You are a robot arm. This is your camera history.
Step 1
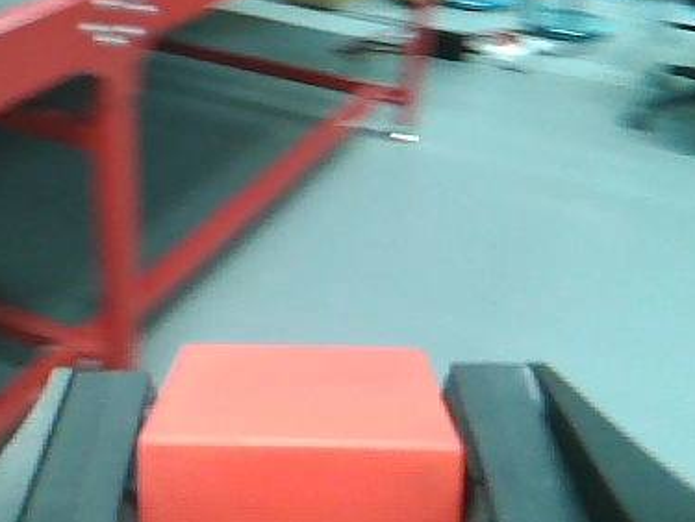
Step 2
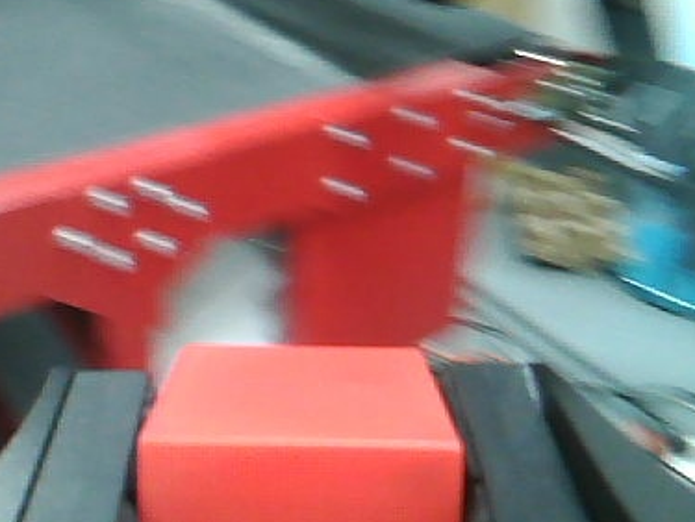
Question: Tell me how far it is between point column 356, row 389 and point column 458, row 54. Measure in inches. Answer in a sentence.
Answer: A straight line from point column 356, row 389 to point column 458, row 54 would be 38 inches long.

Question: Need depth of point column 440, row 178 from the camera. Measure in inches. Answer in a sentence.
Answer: The distance from the camera to point column 440, row 178 is 35 inches.

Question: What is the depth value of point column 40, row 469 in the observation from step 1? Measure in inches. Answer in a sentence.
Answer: Seen from the camera, point column 40, row 469 in the observation from step 1 lies at a depth of 4 inches.

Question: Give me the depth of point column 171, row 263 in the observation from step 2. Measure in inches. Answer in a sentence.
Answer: The distance between the camera and point column 171, row 263 in the observation from step 2 comes out to 28 inches.

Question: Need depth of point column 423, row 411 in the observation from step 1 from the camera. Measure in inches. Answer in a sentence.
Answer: Point column 423, row 411 in the observation from step 1 sits 4 inches from the camera.

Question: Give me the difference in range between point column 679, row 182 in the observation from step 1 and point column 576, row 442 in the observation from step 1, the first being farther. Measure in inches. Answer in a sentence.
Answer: The distance from the camera to point column 679, row 182 in the observation from step 1 exceeds that to point column 576, row 442 in the observation from step 1 by 92 inches.

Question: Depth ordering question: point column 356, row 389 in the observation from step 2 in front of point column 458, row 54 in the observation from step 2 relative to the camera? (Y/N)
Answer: Y

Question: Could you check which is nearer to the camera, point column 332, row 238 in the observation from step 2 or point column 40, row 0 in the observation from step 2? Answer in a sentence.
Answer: Comparing point column 332, row 238 in the observation from step 2 and point column 40, row 0 in the observation from step 2, the smaller distance from the camera belongs to point column 332, row 238 in the observation from step 2.

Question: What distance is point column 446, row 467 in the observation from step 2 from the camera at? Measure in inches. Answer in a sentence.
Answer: Along the camera's viewing axis, point column 446, row 467 in the observation from step 2 is 4 inches out.

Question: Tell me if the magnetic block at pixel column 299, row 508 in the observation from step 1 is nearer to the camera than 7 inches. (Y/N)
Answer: Y

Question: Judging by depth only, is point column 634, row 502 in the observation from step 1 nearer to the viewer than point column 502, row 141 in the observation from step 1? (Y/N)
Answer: Y

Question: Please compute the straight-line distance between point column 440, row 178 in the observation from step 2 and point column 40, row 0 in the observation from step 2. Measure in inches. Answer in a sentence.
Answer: Measured in 3D, the distance from point column 440, row 178 in the observation from step 2 to point column 40, row 0 in the observation from step 2 is 21 inches.

